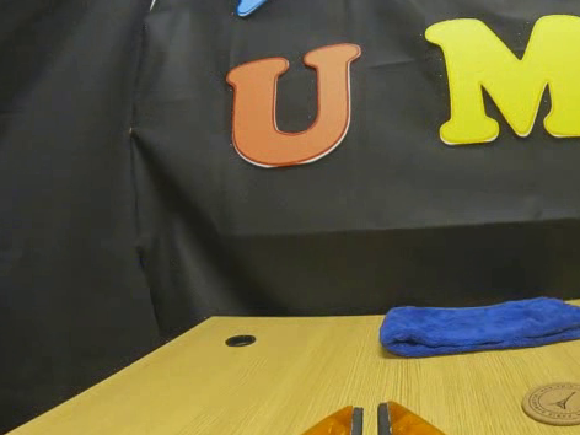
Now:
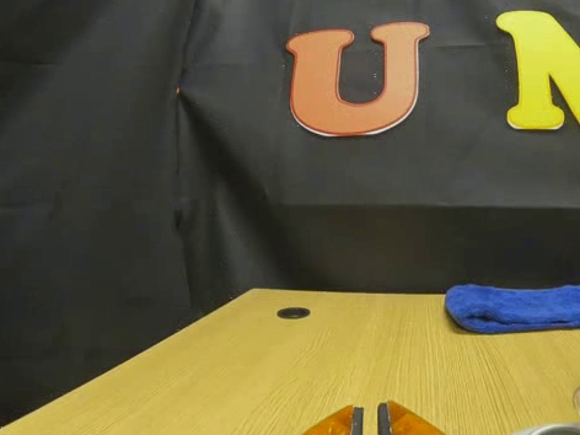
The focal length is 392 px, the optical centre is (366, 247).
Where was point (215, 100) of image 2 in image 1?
[165, 137]
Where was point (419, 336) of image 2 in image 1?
[348, 362]
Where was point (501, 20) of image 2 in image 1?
[430, 32]
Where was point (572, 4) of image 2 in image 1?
[505, 6]
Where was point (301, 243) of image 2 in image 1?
[253, 272]
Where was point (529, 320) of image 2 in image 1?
[458, 342]
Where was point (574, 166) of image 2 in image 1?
[512, 178]
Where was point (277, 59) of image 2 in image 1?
[218, 92]
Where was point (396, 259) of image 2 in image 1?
[340, 283]
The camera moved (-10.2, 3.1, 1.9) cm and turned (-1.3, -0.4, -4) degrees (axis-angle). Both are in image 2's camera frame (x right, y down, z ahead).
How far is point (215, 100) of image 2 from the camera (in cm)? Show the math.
Same point in image 1: (165, 137)
Lens distortion: too large to triangulate
Estimated depth: about 75.5 cm
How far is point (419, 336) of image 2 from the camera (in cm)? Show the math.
Same point in image 1: (348, 362)
Lens distortion: too large to triangulate
Estimated depth: about 49.5 cm
